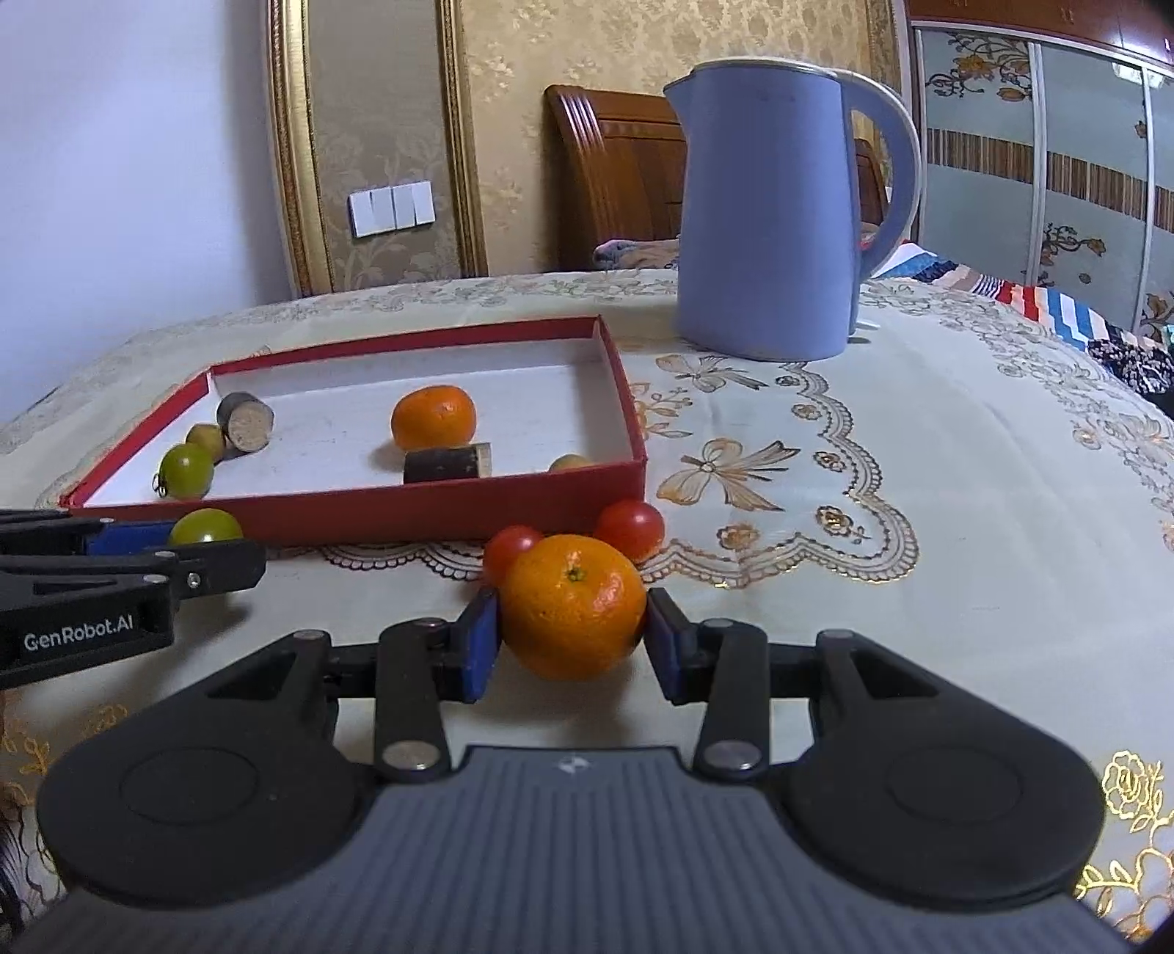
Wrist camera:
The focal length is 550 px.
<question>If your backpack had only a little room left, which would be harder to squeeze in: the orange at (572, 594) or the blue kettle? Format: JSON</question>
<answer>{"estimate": "the blue kettle"}</answer>
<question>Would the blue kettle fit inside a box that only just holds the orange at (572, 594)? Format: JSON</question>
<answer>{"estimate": "no"}</answer>
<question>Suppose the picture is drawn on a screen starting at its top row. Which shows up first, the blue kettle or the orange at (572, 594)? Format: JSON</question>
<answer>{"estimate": "the blue kettle"}</answer>
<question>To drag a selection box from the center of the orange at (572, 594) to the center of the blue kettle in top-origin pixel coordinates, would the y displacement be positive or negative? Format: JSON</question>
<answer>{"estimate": "negative"}</answer>
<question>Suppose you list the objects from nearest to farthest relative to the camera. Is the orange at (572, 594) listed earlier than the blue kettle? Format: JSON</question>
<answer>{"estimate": "yes"}</answer>
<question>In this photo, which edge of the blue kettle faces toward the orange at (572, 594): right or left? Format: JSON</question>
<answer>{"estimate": "left"}</answer>
